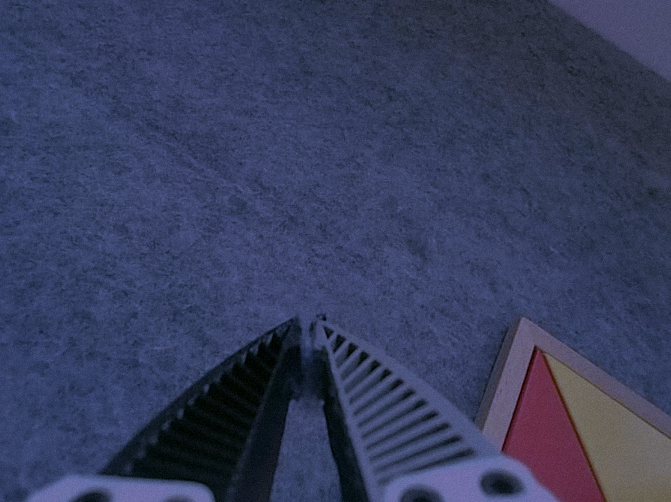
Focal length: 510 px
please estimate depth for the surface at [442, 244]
23.3 cm.
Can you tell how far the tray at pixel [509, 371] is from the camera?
20.0 cm.
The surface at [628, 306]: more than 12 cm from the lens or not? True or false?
True.
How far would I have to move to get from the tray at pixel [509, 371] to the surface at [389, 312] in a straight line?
5.1 cm.
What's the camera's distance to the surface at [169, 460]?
8.1 cm.
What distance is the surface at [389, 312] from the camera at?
20.6 cm.
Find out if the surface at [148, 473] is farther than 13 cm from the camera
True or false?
False.
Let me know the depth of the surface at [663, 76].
39.1 cm.
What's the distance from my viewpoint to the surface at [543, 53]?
34.7 cm.
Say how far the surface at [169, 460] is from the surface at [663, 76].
44.7 cm.
